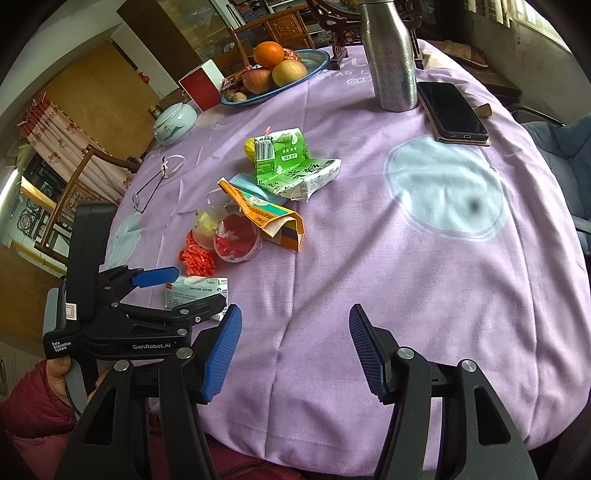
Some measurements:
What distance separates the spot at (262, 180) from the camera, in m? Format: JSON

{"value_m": 0.265}

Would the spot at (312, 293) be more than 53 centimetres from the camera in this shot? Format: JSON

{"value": false}

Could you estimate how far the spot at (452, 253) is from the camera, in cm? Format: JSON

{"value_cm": 17.8}

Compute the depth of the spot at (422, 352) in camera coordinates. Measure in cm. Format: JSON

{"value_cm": 15.5}

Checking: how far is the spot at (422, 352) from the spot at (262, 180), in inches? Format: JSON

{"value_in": 9.8}

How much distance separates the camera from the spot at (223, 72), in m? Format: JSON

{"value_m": 1.263}

